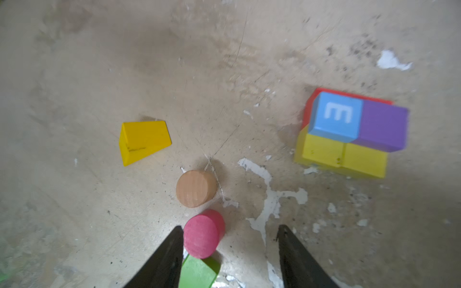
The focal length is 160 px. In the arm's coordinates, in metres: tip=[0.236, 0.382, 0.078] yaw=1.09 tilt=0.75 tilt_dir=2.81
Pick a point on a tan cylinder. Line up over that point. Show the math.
Tan cylinder: pixel (196, 188)
Where the gripper would land: (237, 218)
Offset right in the picture ≈ -0.032 m
Offset up in the picture ≈ 0.026 m
Picture right, in the arm's axes = (cos(yaw), sin(yaw)) = (cos(1.09), sin(1.09)) = (0.462, 0.887)
Picture up, in the arm's axes = (-sin(yaw), cos(yaw)) = (-0.887, 0.462)
Move = offset right × picture right + offset up × picture up = -0.032 × (0.462, 0.887) + 0.026 × (-0.887, 0.462) = (-0.038, -0.016) m
Goal = tip + move = (0.236, 0.382) + (-0.038, -0.016) = (0.198, 0.366) m
Length of the move = √((-0.038)² + (-0.016)²) = 0.041 m
Lined up before moving (within 0.02 m)? 0.041 ≥ 0.02, so no
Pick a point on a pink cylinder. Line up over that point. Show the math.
Pink cylinder: pixel (203, 235)
Where the gripper would land: (237, 218)
Offset right in the picture ≈ -0.025 m
Offset up in the picture ≈ -0.008 m
Picture right, in the arm's axes = (cos(yaw), sin(yaw)) = (cos(1.09), sin(1.09)) = (0.462, 0.887)
Picture up, in the arm's axes = (-sin(yaw), cos(yaw)) = (-0.887, 0.462)
Move = offset right × picture right + offset up × picture up = -0.025 × (0.462, 0.887) + (-0.008) × (-0.887, 0.462) = (-0.004, -0.026) m
Goal = tip + move = (0.236, 0.382) + (-0.004, -0.026) = (0.232, 0.356) m
Length of the move = √((-0.004)² + (-0.026)²) = 0.026 m
Lined up before moving (within 0.02 m)? 0.026 ≥ 0.02, so no
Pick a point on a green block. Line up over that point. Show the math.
Green block: pixel (198, 273)
Where the gripper would land: (237, 218)
Offset right in the picture ≈ -0.033 m
Offset up in the picture ≈ -0.039 m
Picture right, in the arm's axes = (cos(yaw), sin(yaw)) = (cos(1.09), sin(1.09)) = (0.462, 0.887)
Picture up, in the arm's axes = (-sin(yaw), cos(yaw)) = (-0.887, 0.462)
Move = offset right × picture right + offset up × picture up = -0.033 × (0.462, 0.887) + (-0.039) × (-0.887, 0.462) = (0.019, -0.047) m
Goal = tip + move = (0.236, 0.382) + (0.019, -0.047) = (0.255, 0.335) m
Length of the move = √(0.019² + (-0.047)²) = 0.051 m
Lined up before moving (within 0.02 m)? 0.051 ≥ 0.02, so no
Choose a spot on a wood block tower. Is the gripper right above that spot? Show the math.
Wood block tower: pixel (349, 132)
Where the gripper would land: (237, 218)
Offset right in the picture ≈ 0.087 m
Offset up in the picture ≈ 0.061 m
Picture right, in the arm's axes = (cos(yaw), sin(yaw)) = (cos(1.09), sin(1.09)) = (0.462, 0.887)
Picture up, in the arm's axes = (-sin(yaw), cos(yaw)) = (-0.887, 0.462)
Move = offset right × picture right + offset up × picture up = 0.087 × (0.462, 0.887) + 0.061 × (-0.887, 0.462) = (-0.014, 0.105) m
Goal = tip + move = (0.236, 0.382) + (-0.014, 0.105) = (0.222, 0.487) m
Length of the move = √((-0.014)² + 0.105²) = 0.106 m
Lined up (within 0.02 m)? 0.106 ≥ 0.02, so no
